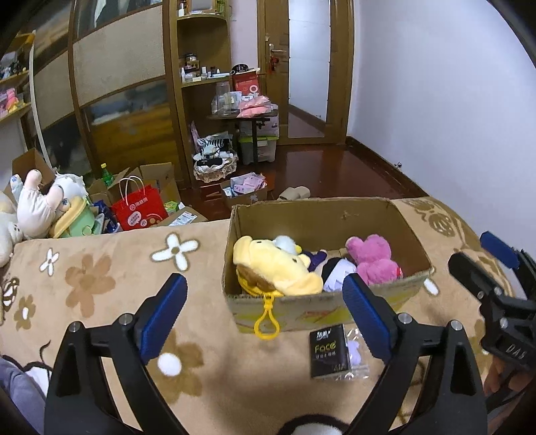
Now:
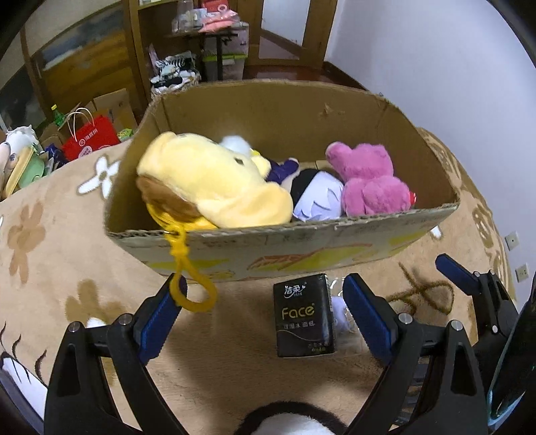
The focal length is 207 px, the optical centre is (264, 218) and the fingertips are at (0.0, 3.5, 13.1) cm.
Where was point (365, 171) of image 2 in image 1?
[370, 257]
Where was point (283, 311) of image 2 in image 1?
[315, 347]
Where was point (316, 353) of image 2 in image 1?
[336, 371]
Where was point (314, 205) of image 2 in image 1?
[336, 282]
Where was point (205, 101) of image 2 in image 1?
[265, 212]
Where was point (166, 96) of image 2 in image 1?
[240, 206]
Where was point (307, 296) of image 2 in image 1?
[331, 337]
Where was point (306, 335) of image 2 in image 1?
[330, 361]
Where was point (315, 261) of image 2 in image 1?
[337, 314]
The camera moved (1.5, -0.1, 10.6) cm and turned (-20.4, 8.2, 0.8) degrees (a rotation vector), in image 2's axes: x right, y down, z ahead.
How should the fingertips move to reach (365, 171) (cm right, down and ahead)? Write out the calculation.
In image 1: (370, 257)
Lens distortion: too large to triangulate
Depth ≈ 16.4 cm
Right of the camera ≈ 8.9 cm
Down from the camera ≈ -4.2 cm
From the fingertips = (right, down, depth) - fingertips = (8.9, -4.2, 16.4) - (0.0, 3.5, 13.1) = (8.9, -7.7, 3.3) cm
If I closed now, would that point be between the fingertips? no
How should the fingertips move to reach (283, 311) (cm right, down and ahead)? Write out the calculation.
In image 1: (315, 347)
Lens distortion: too large to triangulate
Depth ≈ 15.0 cm
Right of the camera ≈ 1.4 cm
Down from the camera ≈ 7.3 cm
From the fingertips = (right, down, depth) - fingertips = (1.4, 7.3, 15.0) - (0.0, 3.5, 13.1) = (1.4, 3.8, 1.9) cm
If I closed now, would that point be between the fingertips? no
